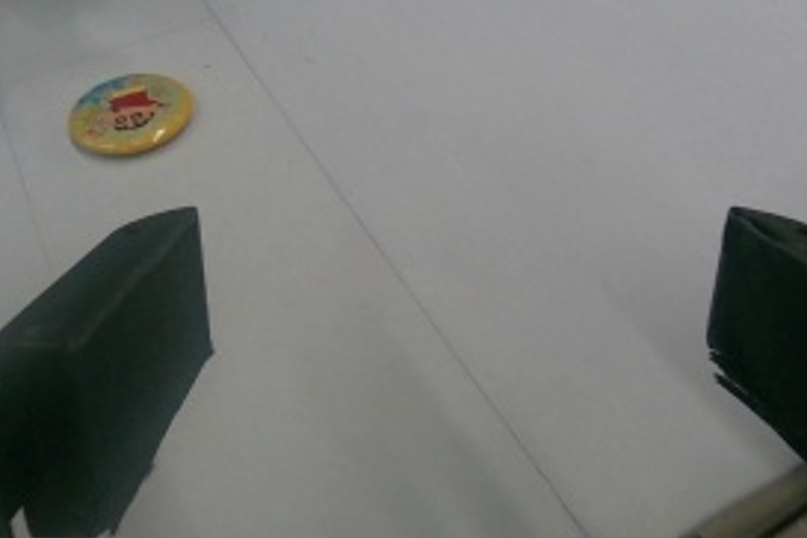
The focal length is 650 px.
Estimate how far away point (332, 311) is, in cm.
19.1
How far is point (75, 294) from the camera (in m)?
0.071
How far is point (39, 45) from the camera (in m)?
0.264
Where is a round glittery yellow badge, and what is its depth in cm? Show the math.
Location: (134, 110)
Endpoints: (72, 115), (190, 115)
Apparent size = 190 - 72 = 118 px
Real size ~ 4.3 cm
Distance from the camera = focal length * real size / apparent size = 650 * 4.3 / 118 = 23.7 cm
